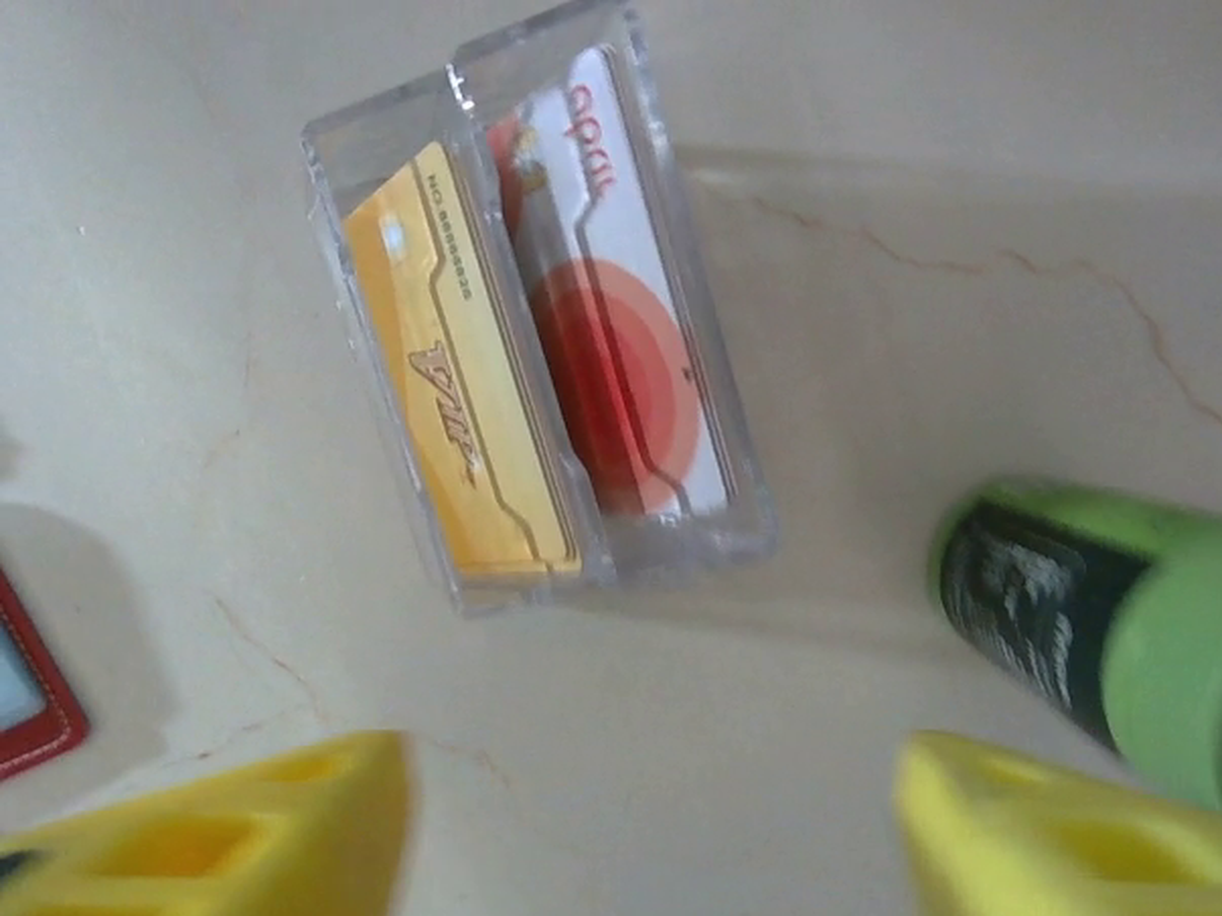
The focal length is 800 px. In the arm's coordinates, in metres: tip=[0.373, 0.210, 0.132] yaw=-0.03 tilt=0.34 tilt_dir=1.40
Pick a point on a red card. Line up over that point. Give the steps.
Red card: at (43, 718)
Spot straight below the gripper: (632, 554)
Gap right in the picture ≈ -0.155 m
Gap up in the picture ≈ -0.043 m
Picture right, in the arm's axes = (cos(yaw), sin(yaw)) = (cos(-0.03), sin(-0.03)) = (1.000, -0.030)
Picture up, in the arm's axes = (-sin(yaw), cos(yaw)) = (0.030, 1.000)
Move = gap right · picture right + gap up · picture up = -0.155 · (1.000, -0.030) + (-0.043) · (0.030, 1.000) = (-0.156, -0.038) m
New position = tip + move = (0.373, 0.210) + (-0.156, -0.038) = (0.217, 0.172) m
Length of the move = √((-0.156)² + (-0.038)²) = 0.161 m
Already lined up (within 0.02 m)? 0.161 ≥ 0.02, so no
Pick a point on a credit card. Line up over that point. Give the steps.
Credit card: at (633, 396)
Spot straight below the gripper: (632, 554)
Gap right in the picture ≈ -0.001 m
Gap up in the picture ≈ 0.043 m
Picture right, in the arm's axes = (cos(yaw), sin(yaw)) = (cos(-0.03), sin(-0.03)) = (1.000, -0.030)
Picture up, in the arm's axes = (-sin(yaw), cos(yaw)) = (0.030, 1.000)
Move = gap right · picture right + gap up · picture up = -0.001 · (1.000, -0.030) + 0.043 · (0.030, 1.000) = (0.000, 0.043) m
New position = tip + move = (0.373, 0.210) + (0.000, 0.043) = (0.373, 0.253) m
Length of the move = √(0.000² + 0.043²) = 0.043 m
Already lined up (within 0.02 m)? 0.043 ≥ 0.02, so no
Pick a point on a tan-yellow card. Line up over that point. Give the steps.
Tan-yellow card: at (434, 313)
Spot straight below the gripper: (632, 554)
Gap right in the picture ≈ -0.042 m
Gap up in the picture ≈ 0.060 m
Picture right, in the arm's axes = (cos(yaw), sin(yaw)) = (cos(-0.03), sin(-0.03)) = (1.000, -0.030)
Picture up, in the arm's axes = (-sin(yaw), cos(yaw)) = (0.030, 1.000)
Move = gap right · picture right + gap up · picture up = -0.042 · (1.000, -0.030) + 0.060 · (0.030, 1.000) = (-0.040, 0.061) m
New position = tip + move = (0.373, 0.210) + (-0.040, 0.061) = (0.333, 0.271) m
Length of the move = √((-0.040)² + 0.061²) = 0.073 m
Already lined up (within 0.02 m)? 0.073 ≥ 0.02, so no
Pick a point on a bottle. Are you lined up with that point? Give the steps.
Bottle: at (1146, 617)
Spot straight below the gripper: (632, 554)
Gap right in the picture ≈ 0.082 m
Gap up in the picture ≈ 0.008 m (measured in the arm's xy plane; from this camera angle, the point appears below the landing spot)
Picture right, in the arm's axes = (cos(yaw), sin(yaw)) = (cos(-0.03), sin(-0.03)) = (1.000, -0.030)
Picture up, in the arm's axes = (-sin(yaw), cos(yaw)) = (0.030, 1.000)
Move = gap right · picture right + gap up · picture up = 0.082 · (1.000, -0.030) + 0.008 · (0.030, 1.000) = (0.082, 0.006) m
New position = tip + move = (0.373, 0.210) + (0.082, 0.006) = (0.455, 0.216) m
Length of the move = √(0.082² + 0.006²) = 0.082 m
Lined up (within 0.02 m)? 0.082 ≥ 0.02, so no
